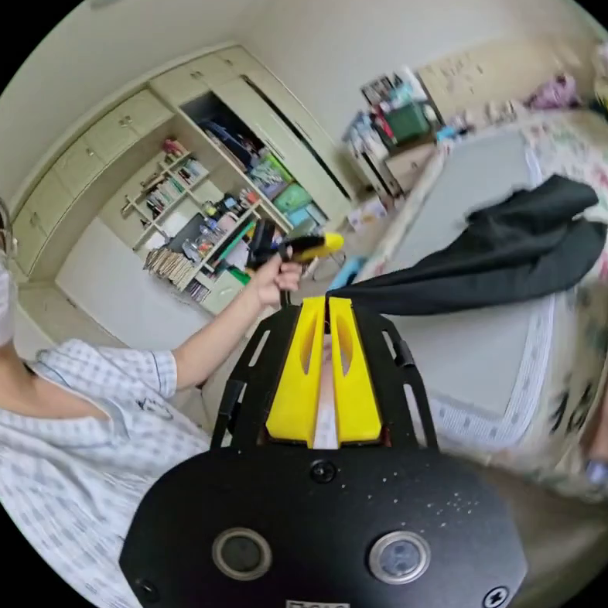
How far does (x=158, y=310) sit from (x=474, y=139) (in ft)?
11.67

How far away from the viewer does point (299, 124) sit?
2275mm

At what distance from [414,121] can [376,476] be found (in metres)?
2.52

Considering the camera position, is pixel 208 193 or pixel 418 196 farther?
pixel 208 193

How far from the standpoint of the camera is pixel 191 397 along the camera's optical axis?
2516 mm

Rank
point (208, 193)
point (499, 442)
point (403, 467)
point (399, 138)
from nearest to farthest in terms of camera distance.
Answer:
1. point (403, 467)
2. point (499, 442)
3. point (399, 138)
4. point (208, 193)

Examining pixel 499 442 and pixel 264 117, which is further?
pixel 264 117

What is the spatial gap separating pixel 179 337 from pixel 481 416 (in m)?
3.02

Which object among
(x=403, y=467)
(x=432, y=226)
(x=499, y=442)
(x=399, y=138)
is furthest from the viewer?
(x=399, y=138)

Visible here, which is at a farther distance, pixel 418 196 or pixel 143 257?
pixel 143 257

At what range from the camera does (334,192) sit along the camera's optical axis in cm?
275.0

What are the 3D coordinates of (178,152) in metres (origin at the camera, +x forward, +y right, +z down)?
(2.098, -1.624, -1.861)

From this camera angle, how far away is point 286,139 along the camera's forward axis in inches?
90.25

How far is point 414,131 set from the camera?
5.112ft

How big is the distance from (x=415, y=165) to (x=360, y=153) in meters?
0.65

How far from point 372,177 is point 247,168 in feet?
4.78

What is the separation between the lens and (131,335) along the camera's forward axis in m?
2.28

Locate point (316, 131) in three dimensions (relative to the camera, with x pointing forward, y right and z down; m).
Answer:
(2.388, 0.114, -2.325)

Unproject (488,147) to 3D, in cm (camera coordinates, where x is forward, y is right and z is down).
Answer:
(78.5, 108.0, -95.8)

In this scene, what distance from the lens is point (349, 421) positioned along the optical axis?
0.197 ft

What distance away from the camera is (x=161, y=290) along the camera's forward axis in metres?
2.39

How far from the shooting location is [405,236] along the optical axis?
81.4 centimetres

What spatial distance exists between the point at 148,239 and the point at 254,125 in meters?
1.87
